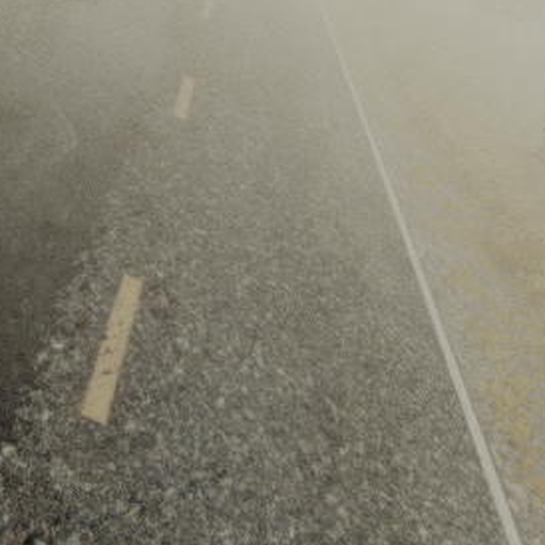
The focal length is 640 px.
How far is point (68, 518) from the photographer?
3.55 m

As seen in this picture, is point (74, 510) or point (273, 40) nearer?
point (74, 510)

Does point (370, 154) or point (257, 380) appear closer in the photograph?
point (257, 380)

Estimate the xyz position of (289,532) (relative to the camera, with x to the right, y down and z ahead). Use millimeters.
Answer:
(78, 1647, 4323)

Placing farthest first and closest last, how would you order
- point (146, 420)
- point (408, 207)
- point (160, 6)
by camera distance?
point (160, 6)
point (408, 207)
point (146, 420)

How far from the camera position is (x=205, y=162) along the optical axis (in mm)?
7530

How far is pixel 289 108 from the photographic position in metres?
10.6

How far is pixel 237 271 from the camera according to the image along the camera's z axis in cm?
619

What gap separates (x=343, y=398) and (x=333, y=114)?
285 inches

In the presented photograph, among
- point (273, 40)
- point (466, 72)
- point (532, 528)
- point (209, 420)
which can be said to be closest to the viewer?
point (209, 420)

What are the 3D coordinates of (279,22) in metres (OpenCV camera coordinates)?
(0.12, -6.08, 14.95)

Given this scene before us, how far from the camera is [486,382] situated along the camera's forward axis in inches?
300

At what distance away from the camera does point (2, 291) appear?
444 cm

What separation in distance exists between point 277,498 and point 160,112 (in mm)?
5170

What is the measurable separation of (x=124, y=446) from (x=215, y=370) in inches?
44.2

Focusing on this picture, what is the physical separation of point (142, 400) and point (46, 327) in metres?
0.85

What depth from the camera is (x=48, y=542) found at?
3399mm

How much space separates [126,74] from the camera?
27.1ft

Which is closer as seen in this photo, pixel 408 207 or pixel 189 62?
pixel 189 62

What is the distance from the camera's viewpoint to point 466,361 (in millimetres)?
7720

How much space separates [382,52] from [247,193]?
12.6 metres

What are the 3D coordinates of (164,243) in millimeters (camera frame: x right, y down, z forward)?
(-1037, -292, 5869)

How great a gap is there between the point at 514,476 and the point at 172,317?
12.2 ft
